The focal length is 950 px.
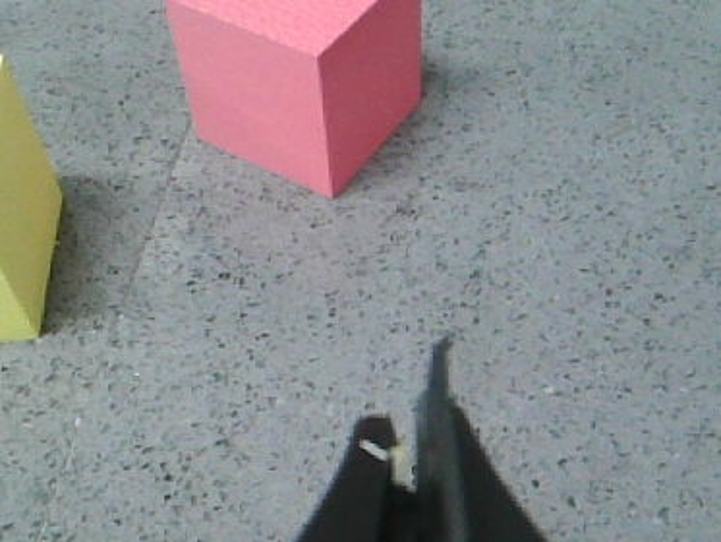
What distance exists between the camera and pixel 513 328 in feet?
0.95

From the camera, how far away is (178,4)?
0.30m

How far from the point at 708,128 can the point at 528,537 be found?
0.947 feet

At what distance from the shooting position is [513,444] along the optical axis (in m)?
0.26

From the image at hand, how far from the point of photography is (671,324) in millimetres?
287

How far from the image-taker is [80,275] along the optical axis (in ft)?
1.01

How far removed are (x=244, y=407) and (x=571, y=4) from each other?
225 millimetres

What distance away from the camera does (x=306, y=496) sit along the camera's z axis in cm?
25.7

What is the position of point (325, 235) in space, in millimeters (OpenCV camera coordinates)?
(-12, -12, 315)

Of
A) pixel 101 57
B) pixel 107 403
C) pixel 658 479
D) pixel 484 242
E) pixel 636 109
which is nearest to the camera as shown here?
pixel 658 479

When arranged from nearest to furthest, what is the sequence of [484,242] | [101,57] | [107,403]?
[107,403] → [484,242] → [101,57]

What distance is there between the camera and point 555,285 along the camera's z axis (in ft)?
0.98

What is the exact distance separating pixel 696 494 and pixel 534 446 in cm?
4.3

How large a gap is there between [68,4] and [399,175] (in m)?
0.17

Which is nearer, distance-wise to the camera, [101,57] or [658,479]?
[658,479]

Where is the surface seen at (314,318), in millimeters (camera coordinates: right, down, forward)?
(-14, 14, 294)

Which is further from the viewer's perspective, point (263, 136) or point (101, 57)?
point (101, 57)

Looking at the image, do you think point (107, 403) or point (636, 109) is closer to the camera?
point (107, 403)

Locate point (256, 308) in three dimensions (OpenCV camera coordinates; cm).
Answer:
(-3.2, 1.2, 29.8)

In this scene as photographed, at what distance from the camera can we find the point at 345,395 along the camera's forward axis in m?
0.28

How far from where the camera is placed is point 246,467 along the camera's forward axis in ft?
0.86

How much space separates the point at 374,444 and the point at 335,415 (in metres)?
0.17

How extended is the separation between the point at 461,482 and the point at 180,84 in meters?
0.30
